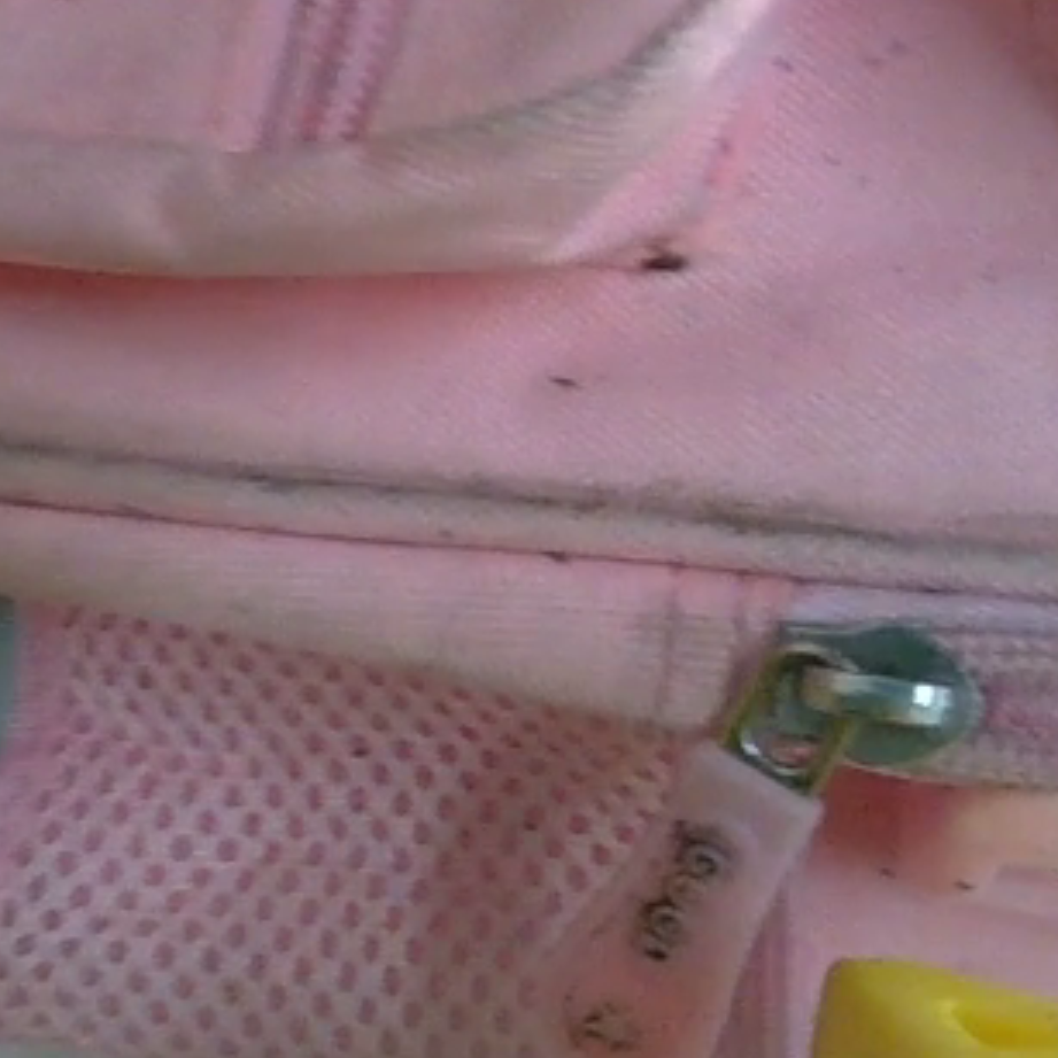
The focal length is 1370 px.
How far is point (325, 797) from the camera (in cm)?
11.7
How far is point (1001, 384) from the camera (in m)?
0.096
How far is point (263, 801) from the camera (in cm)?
11.7
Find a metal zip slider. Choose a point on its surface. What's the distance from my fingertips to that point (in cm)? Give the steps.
Where the fingertips would meet: at (386, 1031), depth ≈ 9.4 cm
Metal zip slider: at (873, 697), depth ≈ 9.5 cm
Forward = object depth − fingertip depth = 9.5 − 9.4 = 0.1 cm
Right of the fingertips ≈ 3.4 cm
Down from the fingertips ≈ -2.3 cm
Total distance = √(forward² + right² + down²) = √(0.1² + 3.4² + (-2.3)²) = 4.1 cm
